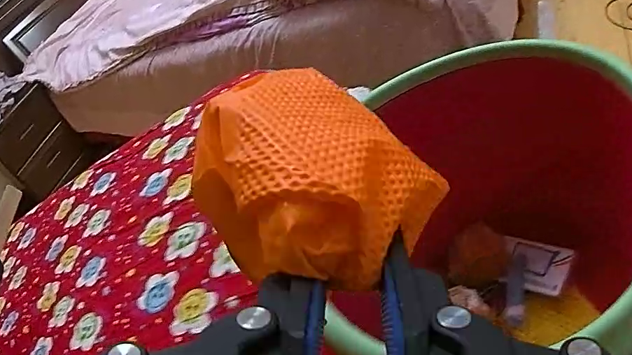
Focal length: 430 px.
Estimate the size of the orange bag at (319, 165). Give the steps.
Real span ≈ 5.5 cm
Opposite edges: (233, 258), (370, 112)
Apparent span = √((370 − 233)² + (258 − 112)²) = 200 px
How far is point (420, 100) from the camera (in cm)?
33.6
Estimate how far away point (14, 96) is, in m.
1.570
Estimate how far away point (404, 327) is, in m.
0.074
